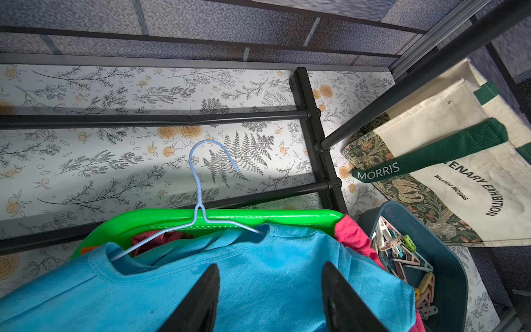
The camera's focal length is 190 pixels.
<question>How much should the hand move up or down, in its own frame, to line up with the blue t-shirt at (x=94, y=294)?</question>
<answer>down: 8.5 centimeters</answer>
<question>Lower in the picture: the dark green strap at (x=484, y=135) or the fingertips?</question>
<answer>the fingertips</answer>
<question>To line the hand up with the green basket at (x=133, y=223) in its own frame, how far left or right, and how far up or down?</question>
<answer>left: 15.3 centimeters and down: 6.3 centimeters</answer>
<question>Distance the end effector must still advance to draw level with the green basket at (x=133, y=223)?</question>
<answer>roughly 9.9 centimeters</answer>
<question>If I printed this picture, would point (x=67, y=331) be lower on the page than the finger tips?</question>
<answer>yes</answer>
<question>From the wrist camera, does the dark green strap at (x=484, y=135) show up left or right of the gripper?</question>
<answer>right</answer>
